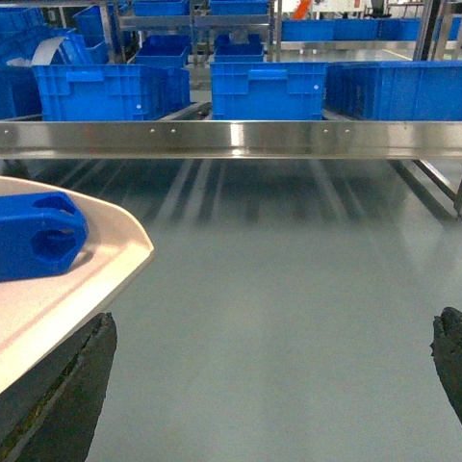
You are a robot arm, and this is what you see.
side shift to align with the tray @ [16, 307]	0.145 meters left.
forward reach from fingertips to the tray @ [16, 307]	0.104 meters.
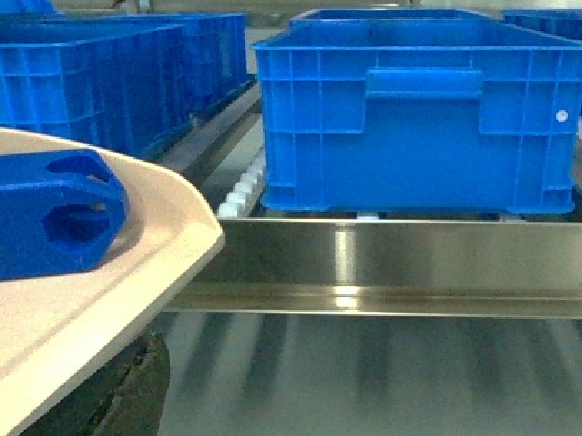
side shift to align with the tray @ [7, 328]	0.153 meters left.
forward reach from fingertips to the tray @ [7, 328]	0.107 meters.
